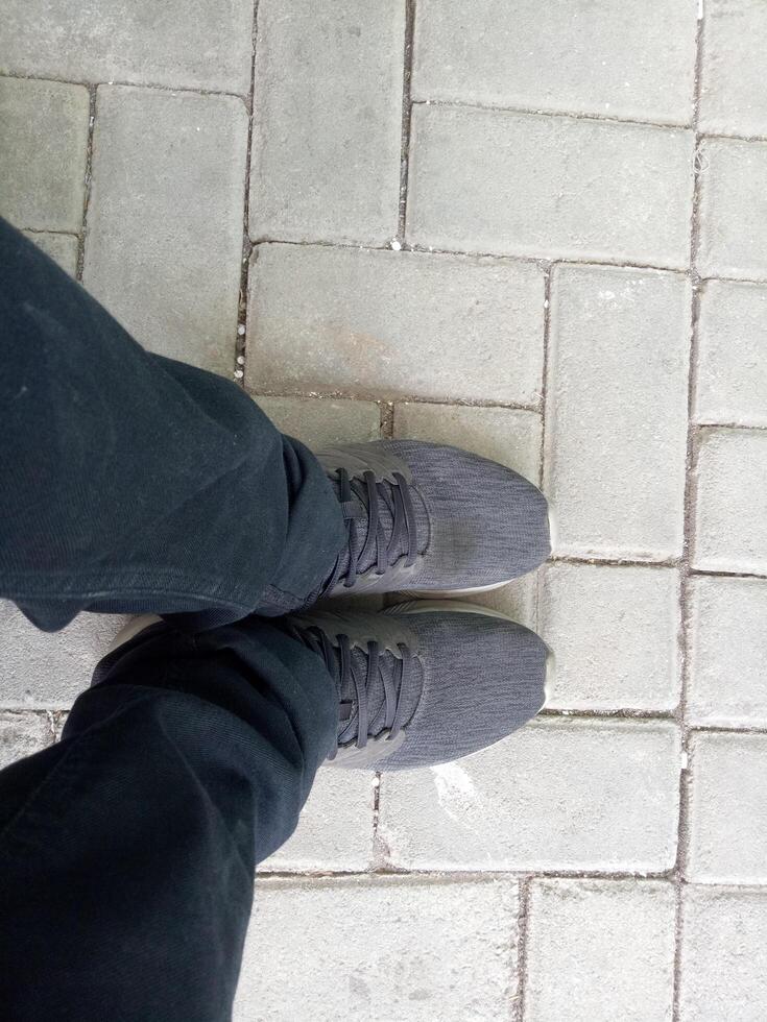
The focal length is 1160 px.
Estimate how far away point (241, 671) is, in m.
0.624
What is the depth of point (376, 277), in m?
0.776
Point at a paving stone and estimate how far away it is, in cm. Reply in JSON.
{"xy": [543, 802], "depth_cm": 77.8}
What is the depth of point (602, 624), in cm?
78.1
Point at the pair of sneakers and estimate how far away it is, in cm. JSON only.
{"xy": [428, 637], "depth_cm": 76.2}
